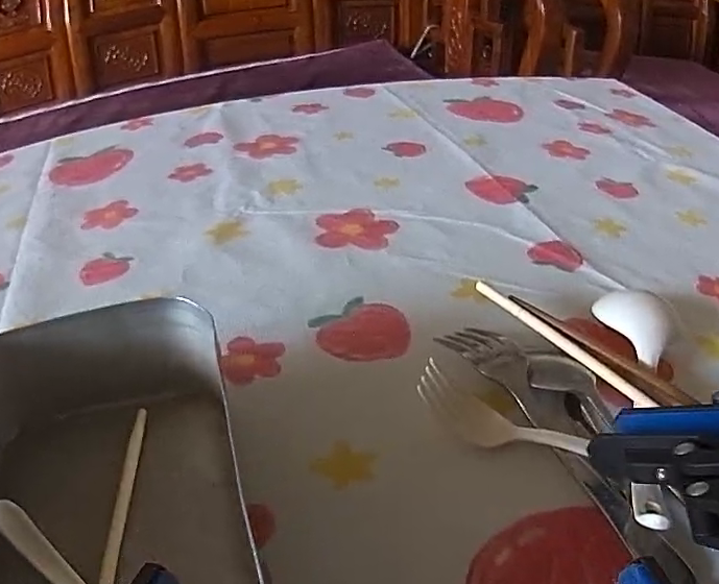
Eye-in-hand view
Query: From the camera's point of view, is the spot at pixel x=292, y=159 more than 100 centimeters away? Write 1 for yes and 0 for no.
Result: 0
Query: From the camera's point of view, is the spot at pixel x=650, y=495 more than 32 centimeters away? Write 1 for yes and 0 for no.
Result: 0
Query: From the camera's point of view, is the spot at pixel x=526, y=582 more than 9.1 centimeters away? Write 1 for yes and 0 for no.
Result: 1
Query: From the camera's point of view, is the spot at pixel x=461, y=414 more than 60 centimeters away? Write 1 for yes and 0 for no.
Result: 0
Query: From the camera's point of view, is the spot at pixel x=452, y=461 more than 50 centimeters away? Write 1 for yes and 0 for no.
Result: 0
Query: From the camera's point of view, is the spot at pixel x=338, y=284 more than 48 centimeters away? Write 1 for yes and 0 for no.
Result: 0
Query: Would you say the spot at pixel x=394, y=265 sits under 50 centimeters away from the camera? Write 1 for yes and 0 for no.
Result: 1
